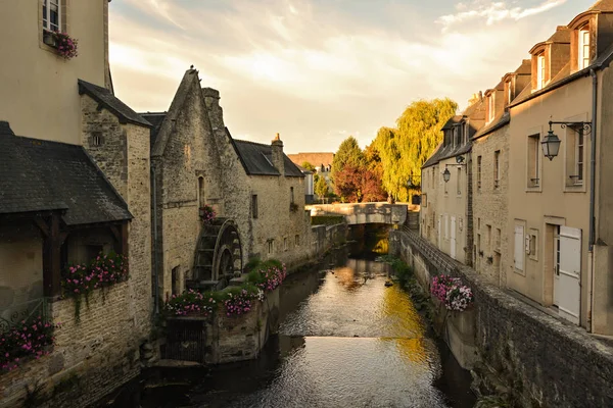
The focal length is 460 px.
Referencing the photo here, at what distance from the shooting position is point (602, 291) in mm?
7594

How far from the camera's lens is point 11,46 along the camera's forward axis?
902 centimetres

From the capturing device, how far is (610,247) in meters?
7.52

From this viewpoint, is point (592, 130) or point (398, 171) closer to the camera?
point (592, 130)

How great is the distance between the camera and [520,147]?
36.9 feet

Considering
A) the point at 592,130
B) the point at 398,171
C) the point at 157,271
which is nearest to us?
the point at 592,130

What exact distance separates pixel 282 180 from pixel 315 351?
1330cm

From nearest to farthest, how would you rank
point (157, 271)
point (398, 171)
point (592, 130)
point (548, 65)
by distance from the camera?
point (592, 130) → point (548, 65) → point (157, 271) → point (398, 171)

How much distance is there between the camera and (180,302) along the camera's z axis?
12.4 metres

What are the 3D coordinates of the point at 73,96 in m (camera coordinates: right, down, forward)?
(-5.42, -2.50, 10.80)

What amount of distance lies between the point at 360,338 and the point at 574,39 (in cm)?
998

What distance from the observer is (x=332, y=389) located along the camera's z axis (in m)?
10.8

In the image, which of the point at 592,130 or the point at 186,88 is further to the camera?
the point at 186,88

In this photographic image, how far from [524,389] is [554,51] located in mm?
7008

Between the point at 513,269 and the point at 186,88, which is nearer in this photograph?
the point at 513,269

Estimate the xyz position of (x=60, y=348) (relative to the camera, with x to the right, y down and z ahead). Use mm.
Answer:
(-4630, 2724, 8758)

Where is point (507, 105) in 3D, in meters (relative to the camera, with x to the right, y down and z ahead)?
(5.73, -2.82, 13.27)

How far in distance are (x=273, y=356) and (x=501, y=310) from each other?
6425 mm

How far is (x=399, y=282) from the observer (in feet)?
79.0

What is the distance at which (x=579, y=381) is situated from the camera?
6262 mm

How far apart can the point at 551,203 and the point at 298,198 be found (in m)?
19.0

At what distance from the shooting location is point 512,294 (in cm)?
1123

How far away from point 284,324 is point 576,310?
1002 centimetres
